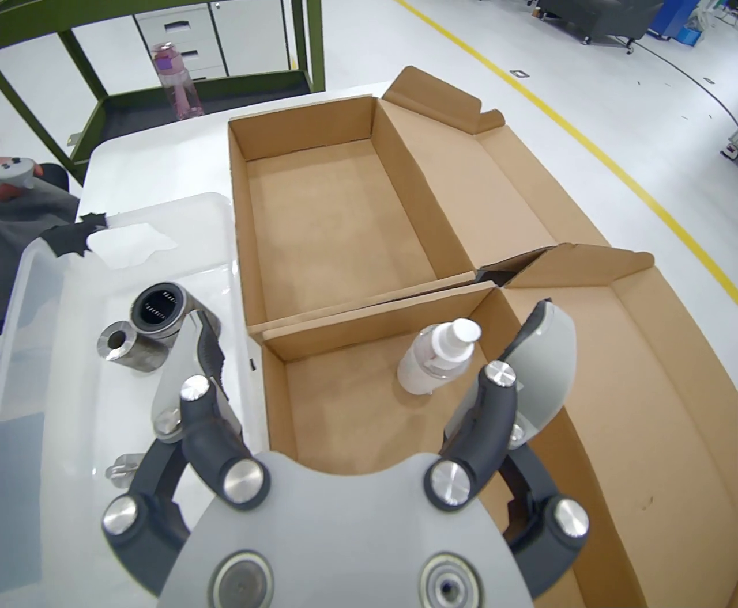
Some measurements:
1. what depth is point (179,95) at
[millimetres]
Measured from the camera, point (179,95) is 677 millimetres away.
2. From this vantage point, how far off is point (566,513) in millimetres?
The depth of point (566,513) is 62 millimetres.
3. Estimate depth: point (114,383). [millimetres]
The distance between the lens and point (114,383) is 274 millimetres.
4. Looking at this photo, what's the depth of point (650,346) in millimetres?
The camera sees point (650,346) at a depth of 290 millimetres.
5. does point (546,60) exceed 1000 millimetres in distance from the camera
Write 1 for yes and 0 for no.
1
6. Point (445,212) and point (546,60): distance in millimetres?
The Euclidean distance from point (445,212) to point (546,60) measures 2866 millimetres.
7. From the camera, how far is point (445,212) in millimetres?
From the lens, point (445,212) is about 285 millimetres away.
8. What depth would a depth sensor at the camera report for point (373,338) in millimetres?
The range from the camera to point (373,338) is 284 millimetres.
